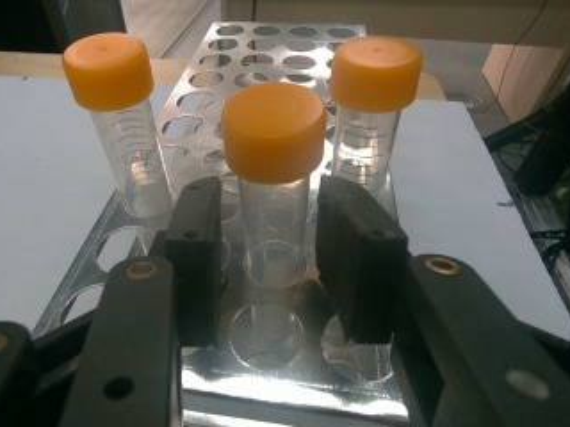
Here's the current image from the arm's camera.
Edge to edge, how wide is the orange cap at (107, 63)? Answer: Approximately 19 millimeters
What's the distance between the orange cap at (107, 63) and the orange-capped tube at (275, 111)? Answer: Approximately 45 millimeters
How far does the orange cap at (107, 63) lie from the point of view of this shot? Answer: Approximately 91 millimeters
